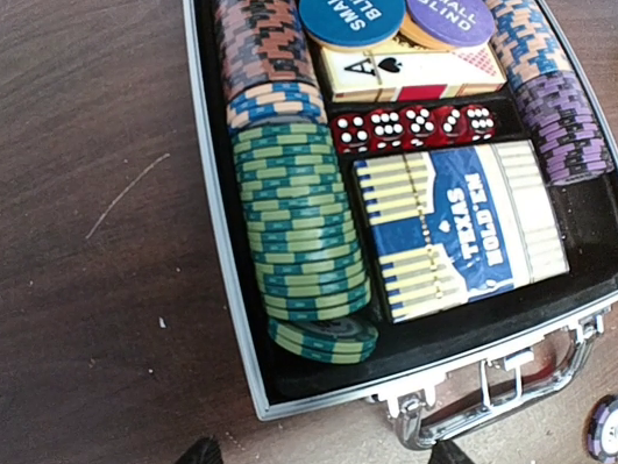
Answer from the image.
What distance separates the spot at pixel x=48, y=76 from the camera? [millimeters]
About 180mm
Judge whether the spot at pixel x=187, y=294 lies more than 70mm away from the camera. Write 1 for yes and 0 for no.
1
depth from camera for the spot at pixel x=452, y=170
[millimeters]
About 156mm
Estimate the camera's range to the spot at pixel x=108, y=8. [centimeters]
About 19.3cm
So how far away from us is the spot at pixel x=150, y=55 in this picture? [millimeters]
About 187mm
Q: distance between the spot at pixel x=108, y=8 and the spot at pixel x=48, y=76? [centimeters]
About 5.5cm
